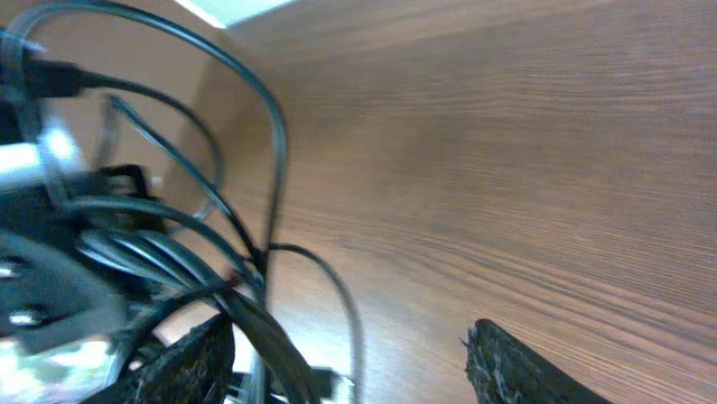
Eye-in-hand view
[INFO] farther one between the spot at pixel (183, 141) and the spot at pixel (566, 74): the spot at pixel (183, 141)
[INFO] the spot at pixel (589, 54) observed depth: 31.4cm
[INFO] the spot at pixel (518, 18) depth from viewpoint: 37.2cm
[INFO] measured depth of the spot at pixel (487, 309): 30.8cm
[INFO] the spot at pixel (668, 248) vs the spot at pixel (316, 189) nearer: the spot at pixel (668, 248)
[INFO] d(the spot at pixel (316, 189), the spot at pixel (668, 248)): 37.6cm
